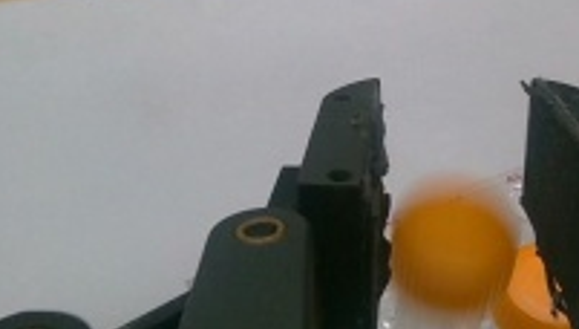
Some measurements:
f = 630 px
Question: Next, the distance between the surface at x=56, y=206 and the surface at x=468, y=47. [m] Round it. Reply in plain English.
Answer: Estimated: 0.24m.

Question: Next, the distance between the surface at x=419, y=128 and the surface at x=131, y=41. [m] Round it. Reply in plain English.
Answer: Estimated: 0.18m.

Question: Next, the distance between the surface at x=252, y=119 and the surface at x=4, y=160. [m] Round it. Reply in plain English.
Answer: Estimated: 0.12m.

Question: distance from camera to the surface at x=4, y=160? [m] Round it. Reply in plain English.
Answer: Somewhere near 0.33m.

